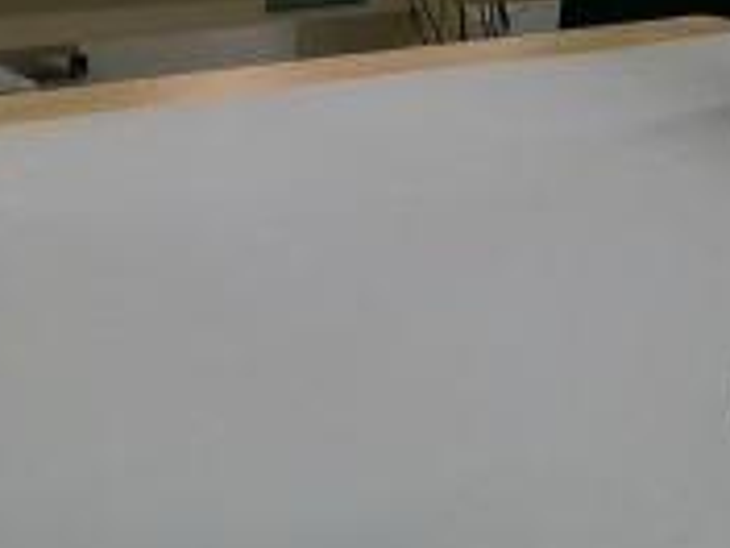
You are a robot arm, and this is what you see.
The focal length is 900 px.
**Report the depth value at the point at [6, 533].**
8.2 inches

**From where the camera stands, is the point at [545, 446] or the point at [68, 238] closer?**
The point at [545, 446]

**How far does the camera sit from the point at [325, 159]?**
16.1 inches

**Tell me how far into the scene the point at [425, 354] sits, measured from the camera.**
11.3 inches

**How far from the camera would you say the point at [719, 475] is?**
10.0 inches

